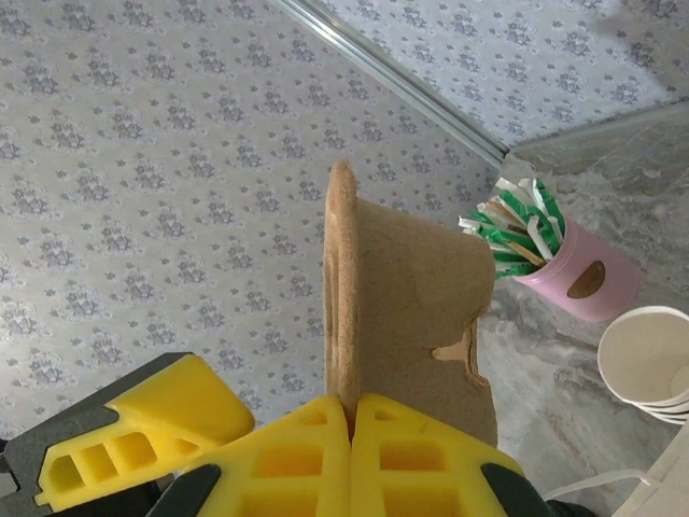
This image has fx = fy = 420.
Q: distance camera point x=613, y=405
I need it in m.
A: approx. 0.519 m
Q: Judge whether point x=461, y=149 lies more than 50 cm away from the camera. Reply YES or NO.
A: YES
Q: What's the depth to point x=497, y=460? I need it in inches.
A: approx. 2.5 in
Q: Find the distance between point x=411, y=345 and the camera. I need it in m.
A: approx. 0.105 m
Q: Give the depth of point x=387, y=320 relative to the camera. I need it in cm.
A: approx. 10.2 cm
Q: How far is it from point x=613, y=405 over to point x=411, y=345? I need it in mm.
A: approx. 546 mm
